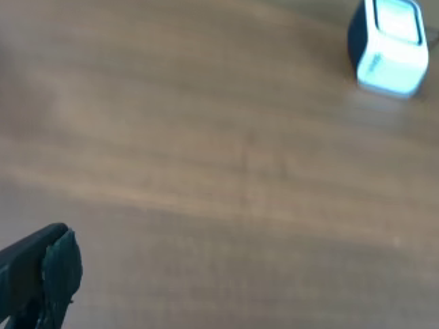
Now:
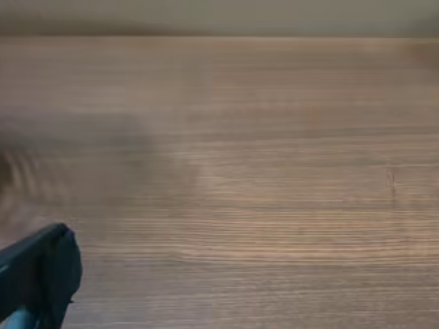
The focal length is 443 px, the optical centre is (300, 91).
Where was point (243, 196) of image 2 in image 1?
[98, 133]
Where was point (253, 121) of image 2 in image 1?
[125, 59]
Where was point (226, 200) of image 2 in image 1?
[79, 133]
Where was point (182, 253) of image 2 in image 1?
[21, 178]
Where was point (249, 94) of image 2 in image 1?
[127, 30]
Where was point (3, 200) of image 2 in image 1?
out of view
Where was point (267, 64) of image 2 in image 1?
[152, 3]
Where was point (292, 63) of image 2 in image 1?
[179, 9]
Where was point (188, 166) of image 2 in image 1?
[44, 90]
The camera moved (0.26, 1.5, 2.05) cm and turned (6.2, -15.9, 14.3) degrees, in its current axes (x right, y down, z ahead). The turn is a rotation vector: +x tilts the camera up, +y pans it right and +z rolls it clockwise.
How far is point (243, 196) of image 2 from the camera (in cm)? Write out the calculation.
Match in image 1: (98, 133)
Lens distortion: small
Without the rotation = (98, 133) rotated by (-6.2, 15.9, -14.3) degrees = (250, 208)
Disparity in y = 208 - 196 = 12 px
Pixels from centre = 208 - 91 = 117 px
Depth = (focal length * move down - pixels from centre * move ahead) / disparity = (443 * 1.5 - 117 * 2.05) / 12 = (664.5 - 239.85) / 12 = 424.65 / 12 = 35.4 cm
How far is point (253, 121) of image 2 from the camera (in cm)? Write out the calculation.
Match in image 1: (125, 59)
Lens distortion: small
Without the rotation = (125, 59) rotated by (-6.2, 15.9, -14.3) degrees = (258, 134)
Disparity in y = 134 - 121 = 13 px
Pixels from centre = 134 - 91 = 43 px
Depth = (focal length * move down - pixels from centre * move ahead) / disparity = (443 * 1.5 - 43 * 2.05) / 13 = (664.5 - 88.15) / 13 = 576.35 / 13 = 44.3 cm
